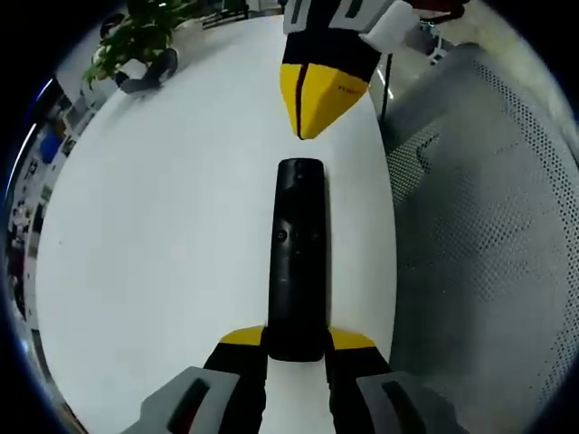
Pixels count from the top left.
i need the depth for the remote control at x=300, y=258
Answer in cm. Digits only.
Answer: 12.5
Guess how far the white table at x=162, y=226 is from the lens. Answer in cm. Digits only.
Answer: 15.5
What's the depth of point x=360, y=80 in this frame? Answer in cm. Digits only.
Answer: 6.7
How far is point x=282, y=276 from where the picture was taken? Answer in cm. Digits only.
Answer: 12.3
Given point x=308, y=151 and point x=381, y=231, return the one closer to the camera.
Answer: point x=381, y=231
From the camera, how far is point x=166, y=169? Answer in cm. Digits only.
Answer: 17.7
